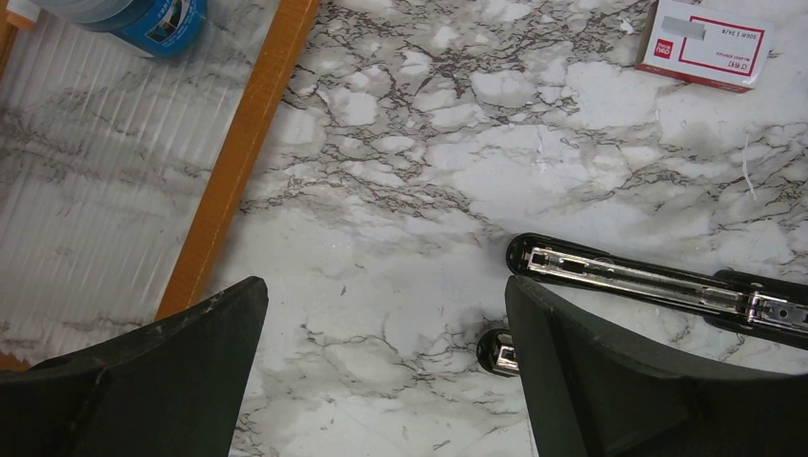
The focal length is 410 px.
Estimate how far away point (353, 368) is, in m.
0.27
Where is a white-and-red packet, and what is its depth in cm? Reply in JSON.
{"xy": [705, 47], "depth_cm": 24.0}
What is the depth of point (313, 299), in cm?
27.1
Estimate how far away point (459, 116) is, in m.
0.26
